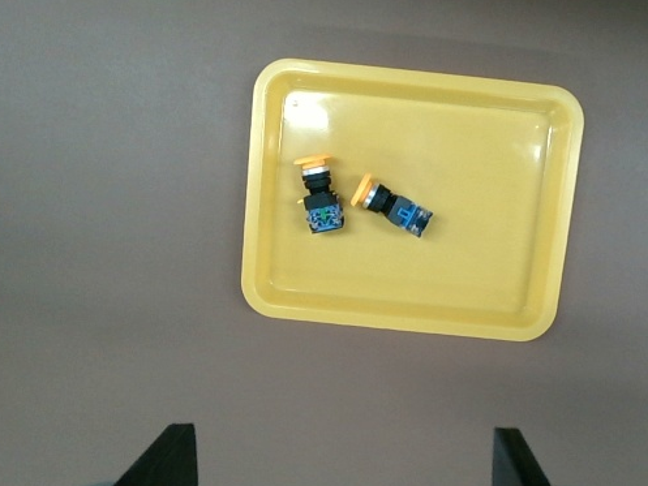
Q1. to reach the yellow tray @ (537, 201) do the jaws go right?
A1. Yes

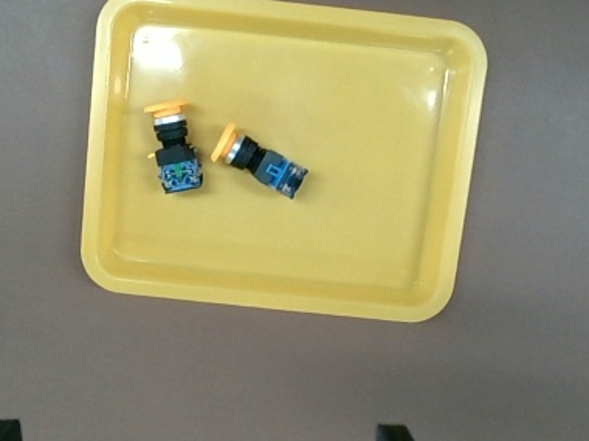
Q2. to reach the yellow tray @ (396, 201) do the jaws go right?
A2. Yes

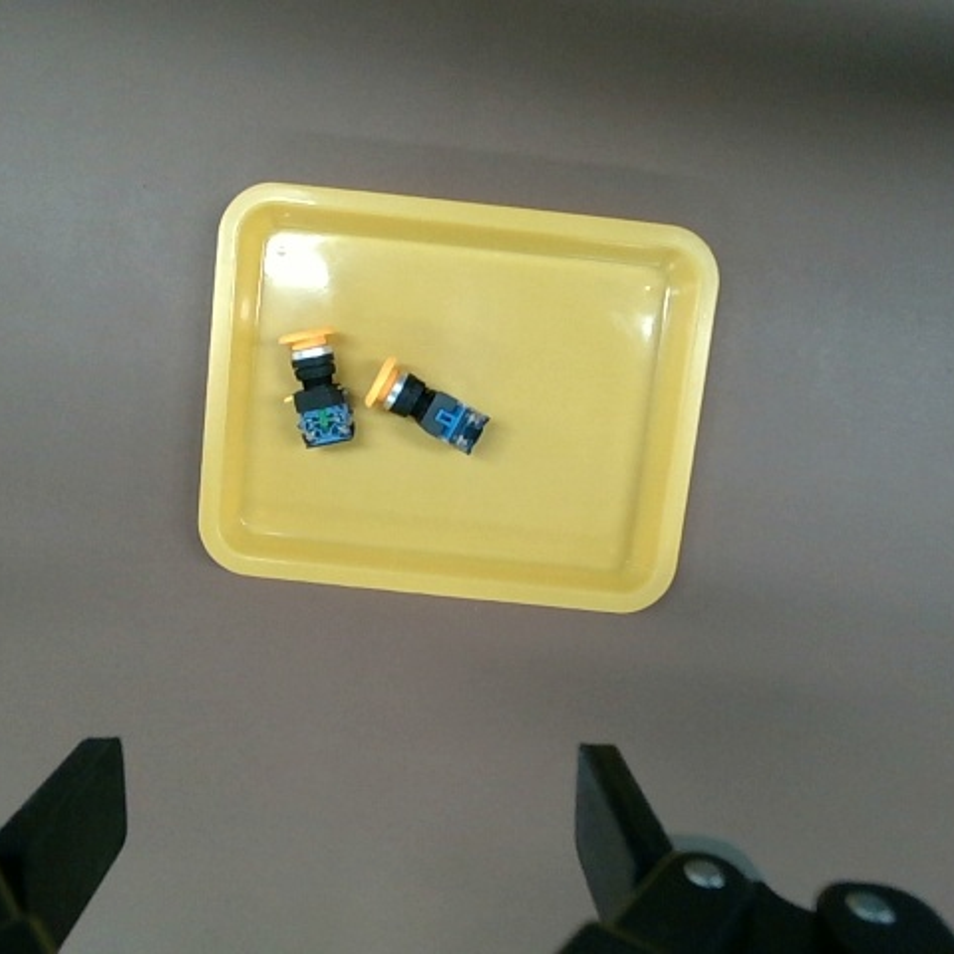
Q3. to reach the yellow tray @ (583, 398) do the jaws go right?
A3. Yes

